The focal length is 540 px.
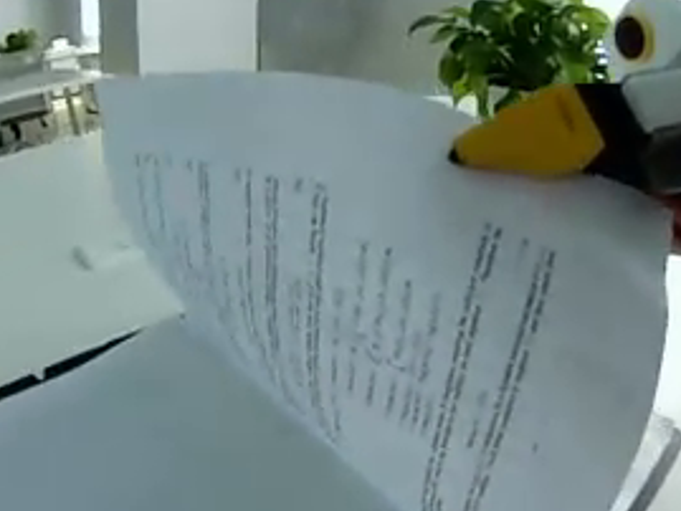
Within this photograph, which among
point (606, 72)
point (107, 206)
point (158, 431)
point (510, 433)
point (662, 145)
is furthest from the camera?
point (606, 72)

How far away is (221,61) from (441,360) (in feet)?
9.742

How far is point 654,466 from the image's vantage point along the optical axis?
26.2 centimetres

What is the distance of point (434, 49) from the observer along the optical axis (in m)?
2.769

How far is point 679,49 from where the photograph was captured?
0.192 meters

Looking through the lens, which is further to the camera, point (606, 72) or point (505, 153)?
point (606, 72)

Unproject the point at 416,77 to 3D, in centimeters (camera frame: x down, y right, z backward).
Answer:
(-102.5, 43.4, -290.4)

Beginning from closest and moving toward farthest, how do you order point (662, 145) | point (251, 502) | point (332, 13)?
point (662, 145) → point (251, 502) → point (332, 13)

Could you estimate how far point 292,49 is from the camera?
11.356 feet

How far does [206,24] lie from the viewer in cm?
268.1

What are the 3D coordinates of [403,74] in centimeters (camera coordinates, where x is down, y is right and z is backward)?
(-105.7, 37.0, -296.1)

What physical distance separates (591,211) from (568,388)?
6.0cm

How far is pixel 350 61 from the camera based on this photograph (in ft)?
10.446

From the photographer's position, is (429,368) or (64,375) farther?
(64,375)

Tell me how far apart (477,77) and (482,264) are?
730 millimetres

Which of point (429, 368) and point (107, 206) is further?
point (107, 206)

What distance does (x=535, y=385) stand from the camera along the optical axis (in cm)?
17.2

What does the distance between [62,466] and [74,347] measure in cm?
11.8

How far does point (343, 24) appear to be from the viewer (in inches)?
122.67

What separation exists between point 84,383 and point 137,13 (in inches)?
103.84

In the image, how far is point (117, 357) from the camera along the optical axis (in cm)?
32.0

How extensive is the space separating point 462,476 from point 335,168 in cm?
13.0

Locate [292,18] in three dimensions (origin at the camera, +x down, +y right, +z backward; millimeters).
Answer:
(-1618, -290, -3358)
